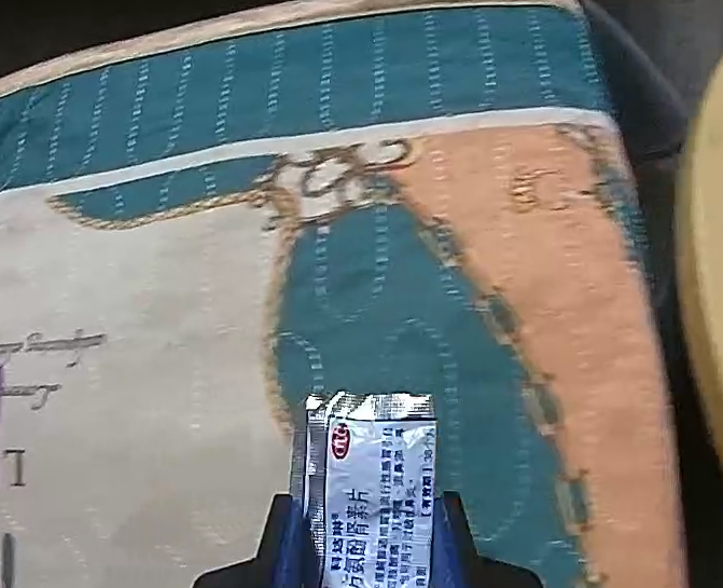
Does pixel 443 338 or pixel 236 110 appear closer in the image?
pixel 443 338

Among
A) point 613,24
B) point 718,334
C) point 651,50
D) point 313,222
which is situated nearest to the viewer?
point 718,334

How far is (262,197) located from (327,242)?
0.03 meters

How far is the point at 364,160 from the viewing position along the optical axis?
0.22 meters

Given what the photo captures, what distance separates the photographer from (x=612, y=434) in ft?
0.56

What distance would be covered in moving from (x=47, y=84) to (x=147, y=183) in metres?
0.09

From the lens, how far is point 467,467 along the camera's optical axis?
17.5 centimetres

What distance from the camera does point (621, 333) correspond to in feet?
0.59

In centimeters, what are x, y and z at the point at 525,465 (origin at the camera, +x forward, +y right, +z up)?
(17.2, 4.5, -4.6)

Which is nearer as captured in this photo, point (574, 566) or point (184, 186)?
point (574, 566)

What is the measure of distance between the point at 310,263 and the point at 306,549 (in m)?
0.11

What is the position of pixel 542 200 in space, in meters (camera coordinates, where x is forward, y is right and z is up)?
(0.198, 0.055, 0.029)

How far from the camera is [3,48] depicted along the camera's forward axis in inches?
24.87

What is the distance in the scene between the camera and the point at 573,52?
0.22 m

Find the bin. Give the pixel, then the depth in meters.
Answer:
(707,255), 0.154 meters

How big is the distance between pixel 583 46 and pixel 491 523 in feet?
0.55

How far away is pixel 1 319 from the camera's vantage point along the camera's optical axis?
0.733 feet

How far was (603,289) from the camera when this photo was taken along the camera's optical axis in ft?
0.61
